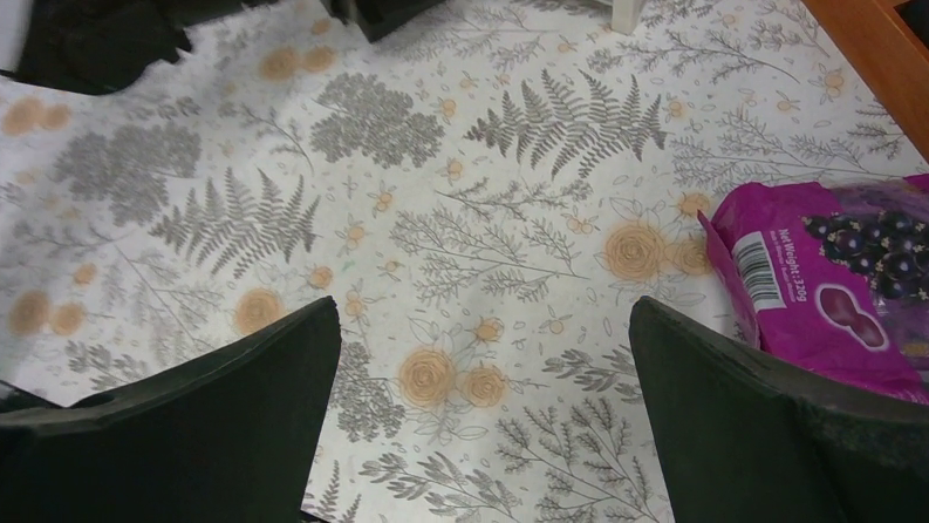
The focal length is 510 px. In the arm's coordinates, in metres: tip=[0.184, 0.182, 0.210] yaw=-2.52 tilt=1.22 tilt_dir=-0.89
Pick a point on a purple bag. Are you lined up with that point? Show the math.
Purple bag: pixel (845, 262)
Spot straight below the gripper: (539, 376)
Error right in the picture ≈ 0.169 m
Error up in the picture ≈ 0.049 m
Picture right, in the arm's axes = (cos(yaw), sin(yaw)) = (cos(-2.52), sin(-2.52)) = (-0.813, -0.582)
Picture up, in the arm's axes = (-sin(yaw), cos(yaw)) = (0.582, -0.813)
Move = error right · picture right + error up · picture up = 0.169 · (-0.813, -0.582) + 0.049 · (0.582, -0.813) = (-0.109, -0.138) m
Goal = tip + move = (0.184, 0.182) + (-0.109, -0.138) = (0.075, 0.044) m
Length of the move = √((-0.109)² + (-0.138)²) = 0.176 m
Lined up (within 0.02 m)? 0.176 ≥ 0.02, so no
